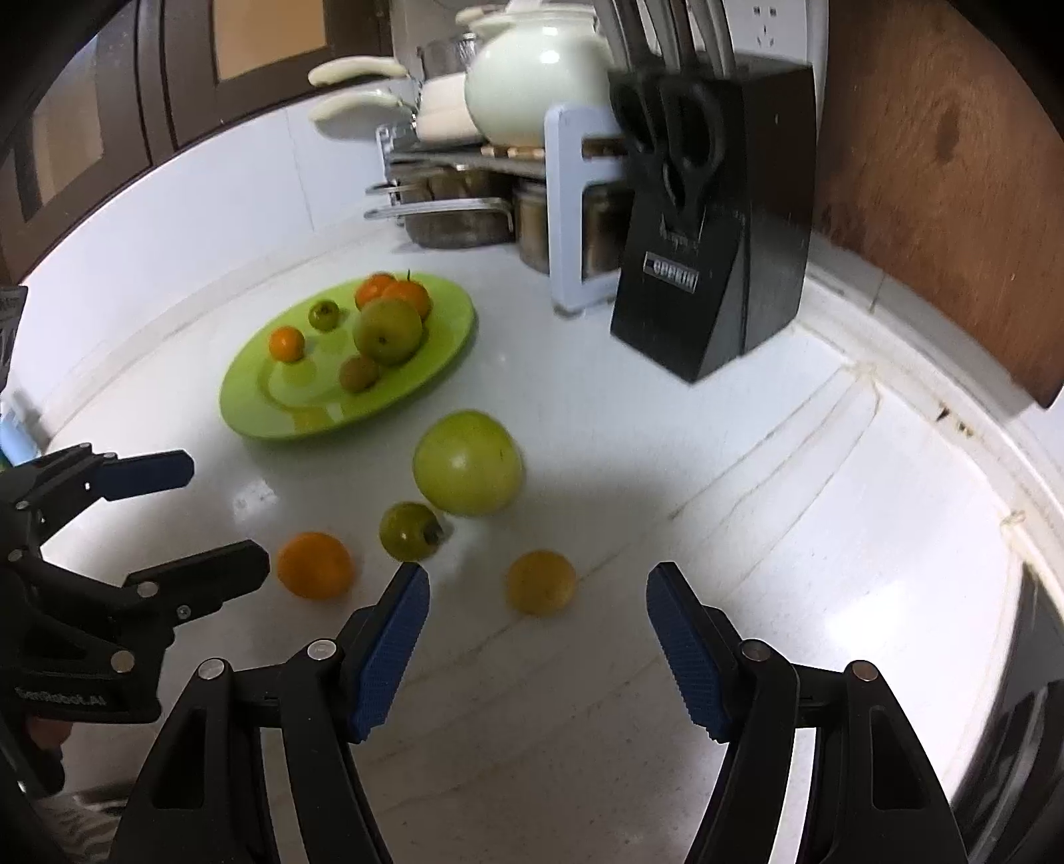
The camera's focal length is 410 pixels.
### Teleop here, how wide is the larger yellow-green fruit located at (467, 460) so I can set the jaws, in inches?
1.8in

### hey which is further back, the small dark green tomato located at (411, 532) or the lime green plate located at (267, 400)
The lime green plate

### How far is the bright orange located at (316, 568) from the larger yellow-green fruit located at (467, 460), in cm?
8.3cm

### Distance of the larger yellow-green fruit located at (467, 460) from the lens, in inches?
6.7in

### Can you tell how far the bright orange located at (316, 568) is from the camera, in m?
0.155m

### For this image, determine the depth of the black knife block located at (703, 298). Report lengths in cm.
21.9cm

